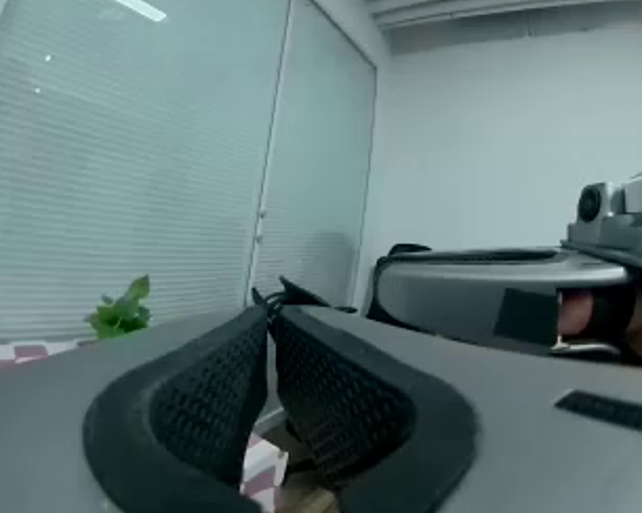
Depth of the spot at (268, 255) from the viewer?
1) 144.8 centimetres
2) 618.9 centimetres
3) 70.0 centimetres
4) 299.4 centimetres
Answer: 1
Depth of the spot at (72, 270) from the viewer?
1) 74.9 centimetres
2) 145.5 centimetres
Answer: 1
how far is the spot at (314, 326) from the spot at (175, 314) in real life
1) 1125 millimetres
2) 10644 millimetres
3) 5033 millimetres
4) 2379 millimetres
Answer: 1
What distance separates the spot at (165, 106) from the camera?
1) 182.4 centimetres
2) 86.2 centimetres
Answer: 2
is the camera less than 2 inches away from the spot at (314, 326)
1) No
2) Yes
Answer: 1
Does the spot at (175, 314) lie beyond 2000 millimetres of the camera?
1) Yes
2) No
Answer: 2
